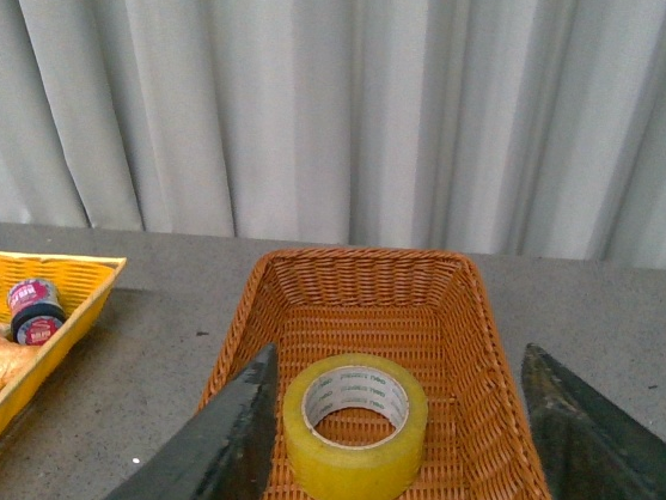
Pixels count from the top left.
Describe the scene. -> A brown woven basket holding a roll of yellowish tape sits on a grey surface, between two dark, blurry gripper fingers. At the left edge is part of a yellow container with a few items in it. Pale grey curtains hang in the background.
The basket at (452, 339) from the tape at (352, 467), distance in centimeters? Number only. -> 20.2
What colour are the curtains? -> The curtains are light grey.
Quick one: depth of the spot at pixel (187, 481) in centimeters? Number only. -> 6.3
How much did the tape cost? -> Can't tell from the photo.
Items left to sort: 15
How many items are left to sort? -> There are 15 items left to sort.
